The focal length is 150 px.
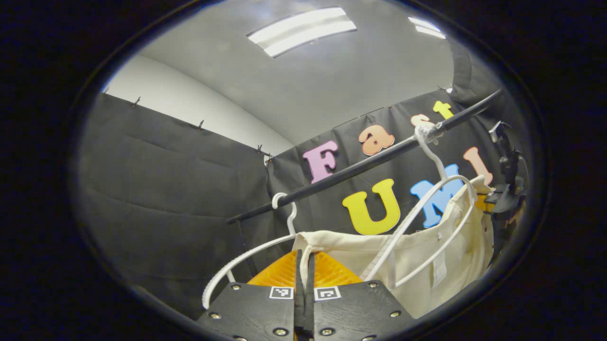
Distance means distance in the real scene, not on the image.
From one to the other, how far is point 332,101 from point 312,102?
30.1 centimetres

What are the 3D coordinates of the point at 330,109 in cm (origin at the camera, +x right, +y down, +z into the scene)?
(44.4, -114.1, 220.3)

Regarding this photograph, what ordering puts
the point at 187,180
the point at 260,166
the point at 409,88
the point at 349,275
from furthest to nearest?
the point at 409,88
the point at 260,166
the point at 187,180
the point at 349,275

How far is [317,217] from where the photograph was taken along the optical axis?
93.0 cm

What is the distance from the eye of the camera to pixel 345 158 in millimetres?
1017

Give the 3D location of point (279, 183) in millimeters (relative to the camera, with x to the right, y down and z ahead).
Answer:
(-184, 104, 1205)

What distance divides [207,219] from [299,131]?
91.65 inches

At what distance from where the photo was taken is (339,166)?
1022 mm

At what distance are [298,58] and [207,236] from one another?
211.3 centimetres

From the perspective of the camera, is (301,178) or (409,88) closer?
(301,178)

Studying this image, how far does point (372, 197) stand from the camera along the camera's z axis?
0.812 m

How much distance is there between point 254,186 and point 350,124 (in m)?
0.922

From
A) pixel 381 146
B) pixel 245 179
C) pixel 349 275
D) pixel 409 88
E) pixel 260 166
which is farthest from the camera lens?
pixel 409 88

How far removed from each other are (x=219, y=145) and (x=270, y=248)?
903mm

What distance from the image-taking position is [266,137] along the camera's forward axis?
211.3 cm

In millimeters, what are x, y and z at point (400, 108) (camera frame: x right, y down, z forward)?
(755, -566, 897)

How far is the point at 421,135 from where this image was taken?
157 mm

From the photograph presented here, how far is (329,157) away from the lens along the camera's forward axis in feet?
3.527

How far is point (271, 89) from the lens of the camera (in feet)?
5.720

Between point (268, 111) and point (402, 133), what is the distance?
1913 mm

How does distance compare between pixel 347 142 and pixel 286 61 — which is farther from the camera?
pixel 286 61

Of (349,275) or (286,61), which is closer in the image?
(349,275)

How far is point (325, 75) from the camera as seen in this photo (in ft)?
5.244
